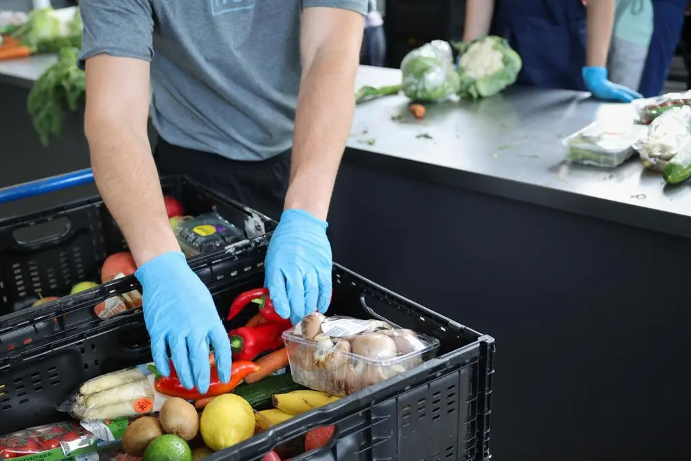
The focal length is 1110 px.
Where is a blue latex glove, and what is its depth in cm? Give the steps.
Pixel: (183, 320)
Opposite edges: (157, 257), (207, 390)
Span in the image = √((207 - 157)² + (390 - 257)²) = 142 px
Actual span ≈ 17.1 cm
Depth = focal length · actual span / span in the image = 1110 · 17.1 / 142 = 133.7 cm
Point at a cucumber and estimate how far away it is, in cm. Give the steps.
Pixel: (266, 389)
Opposite edges: (234, 393), (303, 387)
Span in the image = √((303 - 234)² + (393 - 387)²) = 69 px
Actual span ≈ 8.8 cm
Depth = focal length · actual span / span in the image = 1110 · 8.8 / 69 = 141.6 cm
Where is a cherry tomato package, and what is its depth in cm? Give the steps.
Pixel: (58, 442)
Opposite edges: (0, 452), (126, 428)
Span in the image = √((126 - 0)² + (452 - 428)²) = 128 px
Actual span ≈ 15.3 cm
Depth = focal length · actual span / span in the image = 1110 · 15.3 / 128 = 132.7 cm
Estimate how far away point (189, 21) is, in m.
1.708
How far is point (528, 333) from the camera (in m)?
1.908
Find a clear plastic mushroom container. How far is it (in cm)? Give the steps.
Pixel: (352, 352)
Opposite edges: (288, 354), (438, 347)
Span in the image = √((438 - 288)² + (354 - 347)²) = 150 px
Actual span ≈ 17.8 cm
Depth = focal length · actual span / span in the image = 1110 · 17.8 / 150 = 131.7 cm
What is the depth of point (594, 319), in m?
1.794
